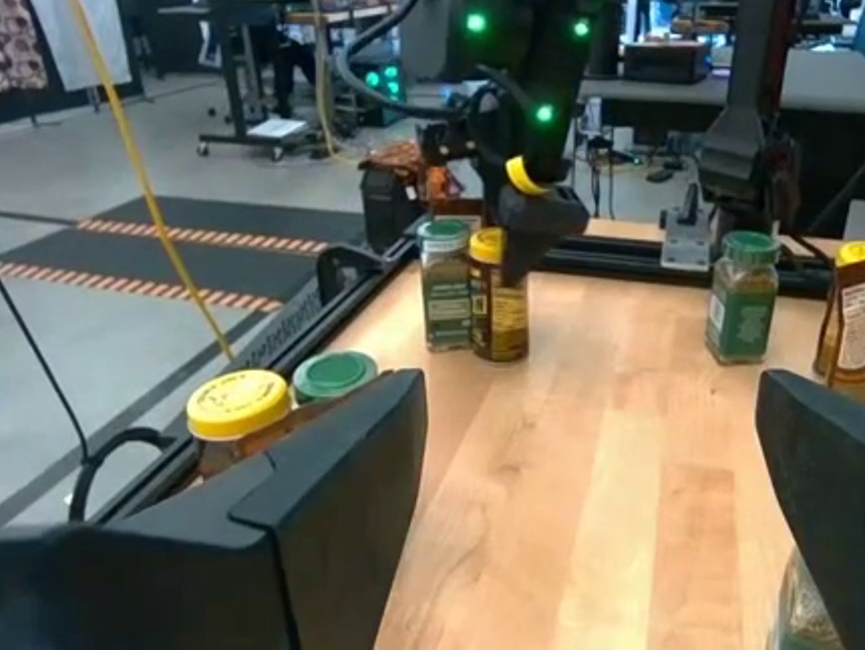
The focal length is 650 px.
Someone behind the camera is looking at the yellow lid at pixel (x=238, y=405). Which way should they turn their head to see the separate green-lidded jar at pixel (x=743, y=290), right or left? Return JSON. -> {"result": "right"}
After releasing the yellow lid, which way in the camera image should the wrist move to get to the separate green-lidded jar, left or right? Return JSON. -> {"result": "right"}
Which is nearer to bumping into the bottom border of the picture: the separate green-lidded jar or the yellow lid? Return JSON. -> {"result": "the yellow lid"}
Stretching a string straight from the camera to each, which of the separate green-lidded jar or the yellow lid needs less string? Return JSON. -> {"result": "the yellow lid"}
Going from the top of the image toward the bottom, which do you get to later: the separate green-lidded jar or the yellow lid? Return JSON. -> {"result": "the yellow lid"}
